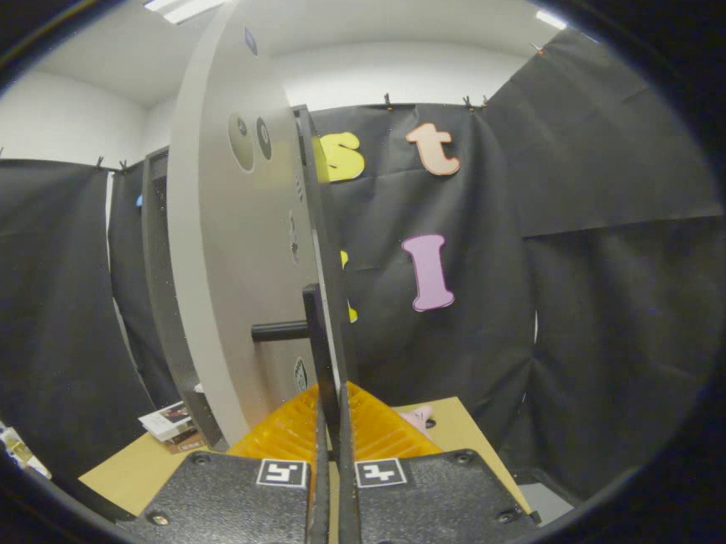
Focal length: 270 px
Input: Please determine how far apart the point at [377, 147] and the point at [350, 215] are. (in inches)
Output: roughly 14 inches
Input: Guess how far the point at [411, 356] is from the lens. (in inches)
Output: roughly 39 inches
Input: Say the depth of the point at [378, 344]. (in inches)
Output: roughly 39 inches
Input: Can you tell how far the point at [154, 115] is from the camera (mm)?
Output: roughly 1188 millimetres
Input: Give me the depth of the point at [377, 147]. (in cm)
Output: roughly 98 centimetres
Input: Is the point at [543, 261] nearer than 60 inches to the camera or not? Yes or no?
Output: yes
